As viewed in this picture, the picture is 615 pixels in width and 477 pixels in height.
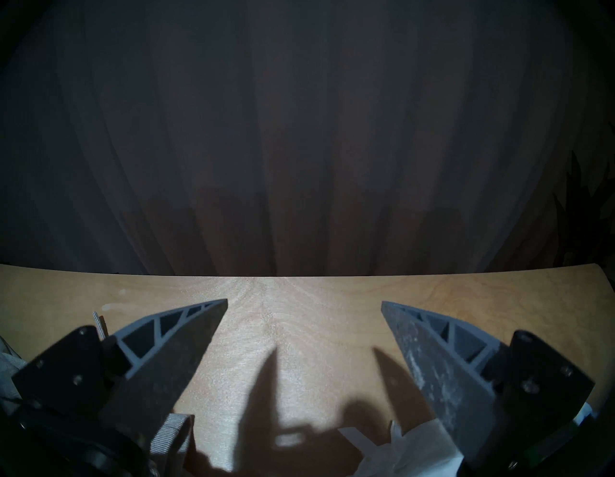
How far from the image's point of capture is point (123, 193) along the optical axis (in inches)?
30.50

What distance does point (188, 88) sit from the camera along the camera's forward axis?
56.5 cm

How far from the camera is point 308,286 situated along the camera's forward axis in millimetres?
246

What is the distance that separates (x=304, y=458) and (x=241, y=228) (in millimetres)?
810

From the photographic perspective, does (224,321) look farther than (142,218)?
No

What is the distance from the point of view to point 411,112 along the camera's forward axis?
23.45 inches

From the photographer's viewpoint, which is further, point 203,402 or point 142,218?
point 142,218

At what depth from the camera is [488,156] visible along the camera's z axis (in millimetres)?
663

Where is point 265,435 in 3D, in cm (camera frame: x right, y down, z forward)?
(-2.8, 14.2, 14.9)

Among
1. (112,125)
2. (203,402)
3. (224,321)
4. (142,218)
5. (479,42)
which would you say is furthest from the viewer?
(142,218)

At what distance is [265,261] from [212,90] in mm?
667

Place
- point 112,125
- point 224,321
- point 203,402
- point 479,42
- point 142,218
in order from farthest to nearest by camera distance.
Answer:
point 142,218
point 112,125
point 479,42
point 224,321
point 203,402

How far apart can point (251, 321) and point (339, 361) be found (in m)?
0.087

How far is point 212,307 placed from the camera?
9.9 centimetres

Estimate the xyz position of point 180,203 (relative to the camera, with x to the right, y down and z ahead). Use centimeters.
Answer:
(-44.2, -12.2, 81.1)

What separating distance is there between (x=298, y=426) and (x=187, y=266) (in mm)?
1032

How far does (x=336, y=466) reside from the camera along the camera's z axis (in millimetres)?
134

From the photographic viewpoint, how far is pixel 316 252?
97.7 centimetres

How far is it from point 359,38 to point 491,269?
1.159 metres

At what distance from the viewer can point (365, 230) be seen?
892mm

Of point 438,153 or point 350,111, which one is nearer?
point 350,111

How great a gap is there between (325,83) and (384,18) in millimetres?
207

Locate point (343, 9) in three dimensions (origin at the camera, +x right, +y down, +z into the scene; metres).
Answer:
(0.089, -0.516, 0.441)
